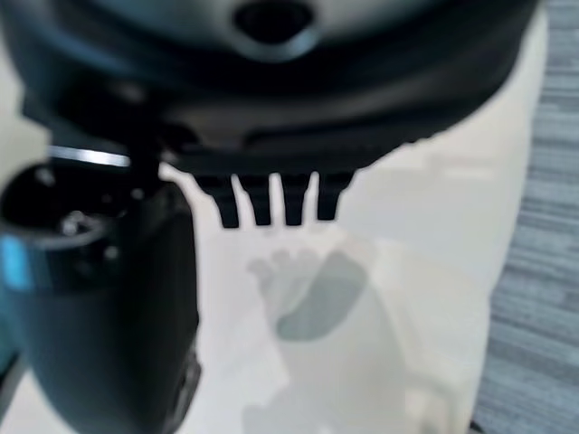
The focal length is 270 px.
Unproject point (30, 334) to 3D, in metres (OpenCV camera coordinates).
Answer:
(-0.058, 0.024, 0.060)

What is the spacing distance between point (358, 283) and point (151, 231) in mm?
167

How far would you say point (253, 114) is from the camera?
5.2 cm

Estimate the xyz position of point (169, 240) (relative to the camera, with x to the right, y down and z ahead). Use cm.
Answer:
(-3.3, 0.4, 7.5)

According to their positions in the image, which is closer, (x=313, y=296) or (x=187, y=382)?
(x=187, y=382)

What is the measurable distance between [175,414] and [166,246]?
0.064m

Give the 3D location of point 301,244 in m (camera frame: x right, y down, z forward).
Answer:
(0.011, 0.015, 0.229)

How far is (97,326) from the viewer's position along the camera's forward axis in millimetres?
63

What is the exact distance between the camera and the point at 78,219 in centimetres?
6.1

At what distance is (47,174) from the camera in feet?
0.201

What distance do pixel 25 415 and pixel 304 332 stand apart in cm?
30.4

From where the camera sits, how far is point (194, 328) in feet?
0.308

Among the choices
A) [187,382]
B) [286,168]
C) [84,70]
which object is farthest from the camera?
[187,382]

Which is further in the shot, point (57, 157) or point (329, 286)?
point (329, 286)

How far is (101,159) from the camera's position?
6.3 centimetres

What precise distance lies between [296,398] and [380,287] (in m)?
0.097

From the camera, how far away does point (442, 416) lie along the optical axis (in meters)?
0.164

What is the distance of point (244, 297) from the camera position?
229 mm

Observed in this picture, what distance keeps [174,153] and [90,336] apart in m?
0.047

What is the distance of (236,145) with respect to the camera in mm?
61

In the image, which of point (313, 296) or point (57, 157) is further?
point (313, 296)

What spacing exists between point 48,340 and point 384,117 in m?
0.087

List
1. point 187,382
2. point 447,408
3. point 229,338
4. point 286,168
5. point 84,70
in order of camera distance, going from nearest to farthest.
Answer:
point 84,70 → point 286,168 → point 187,382 → point 447,408 → point 229,338
